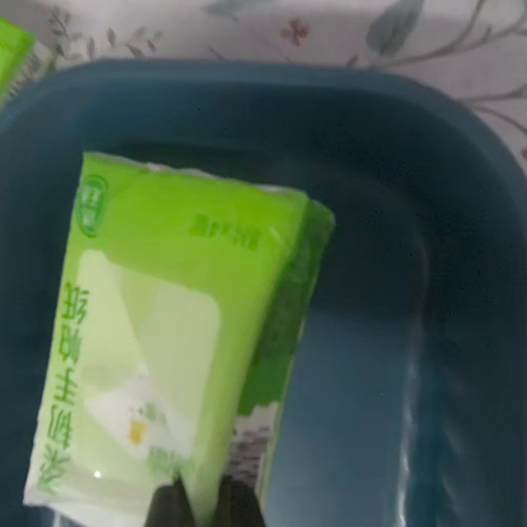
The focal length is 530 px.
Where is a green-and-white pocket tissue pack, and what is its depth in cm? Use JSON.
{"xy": [191, 260], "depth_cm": 10.8}
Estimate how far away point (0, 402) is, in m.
0.167
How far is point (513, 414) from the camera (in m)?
0.131
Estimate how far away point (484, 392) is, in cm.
14.7
